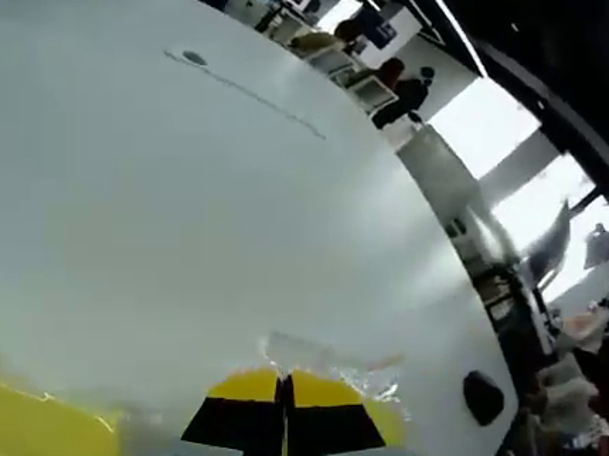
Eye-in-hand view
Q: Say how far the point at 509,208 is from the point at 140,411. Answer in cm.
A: It's about 498.6 centimeters.
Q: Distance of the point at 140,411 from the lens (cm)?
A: It's about 9.9 centimeters away.
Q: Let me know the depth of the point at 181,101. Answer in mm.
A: Roughly 271 millimeters.
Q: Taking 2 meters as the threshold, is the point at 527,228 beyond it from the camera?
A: Yes.
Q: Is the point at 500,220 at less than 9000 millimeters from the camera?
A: Yes.
